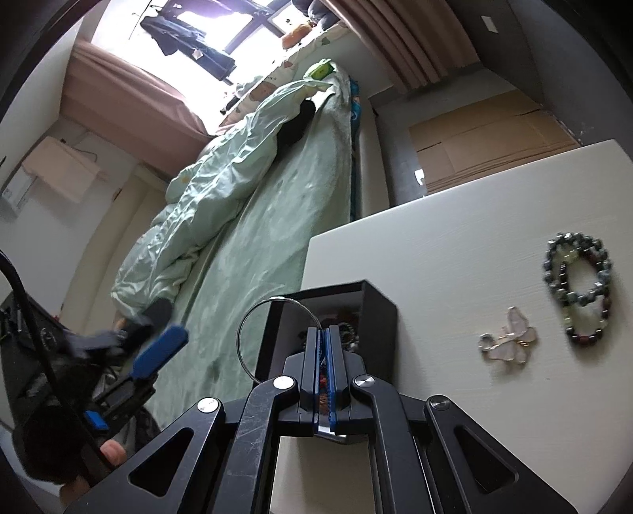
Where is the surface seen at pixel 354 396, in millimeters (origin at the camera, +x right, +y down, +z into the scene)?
(12, 43, 77)

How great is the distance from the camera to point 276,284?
0.340 meters

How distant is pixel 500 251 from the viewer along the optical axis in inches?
6.12

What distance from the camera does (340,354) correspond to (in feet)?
0.320

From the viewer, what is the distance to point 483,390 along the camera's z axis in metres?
0.124

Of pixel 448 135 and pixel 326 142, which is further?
pixel 448 135

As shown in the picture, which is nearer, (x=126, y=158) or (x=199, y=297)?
(x=199, y=297)

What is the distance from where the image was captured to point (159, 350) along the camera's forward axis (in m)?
0.156

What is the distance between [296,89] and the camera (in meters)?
0.541

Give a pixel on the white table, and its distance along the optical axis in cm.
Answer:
(454, 276), 17.7 cm

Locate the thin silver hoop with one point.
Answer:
[253, 339]

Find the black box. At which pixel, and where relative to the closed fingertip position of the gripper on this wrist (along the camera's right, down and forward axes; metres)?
[379, 316], offset (0.042, -0.005, 0.042)

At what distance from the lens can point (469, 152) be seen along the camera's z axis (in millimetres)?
706

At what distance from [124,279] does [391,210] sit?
1.378m

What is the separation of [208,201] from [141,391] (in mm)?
576

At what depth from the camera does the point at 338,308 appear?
21.6 centimetres

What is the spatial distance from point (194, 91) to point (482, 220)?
248.7cm

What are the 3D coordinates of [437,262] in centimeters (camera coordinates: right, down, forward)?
(10.1, -0.8, 19.3)

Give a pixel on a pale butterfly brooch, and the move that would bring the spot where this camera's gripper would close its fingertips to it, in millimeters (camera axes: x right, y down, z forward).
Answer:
(508, 336), offset (129, 8, -1)

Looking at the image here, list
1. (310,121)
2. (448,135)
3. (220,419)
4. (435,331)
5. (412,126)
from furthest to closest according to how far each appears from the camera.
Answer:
(412,126) > (448,135) > (310,121) > (435,331) > (220,419)

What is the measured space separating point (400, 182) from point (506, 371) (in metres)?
0.902
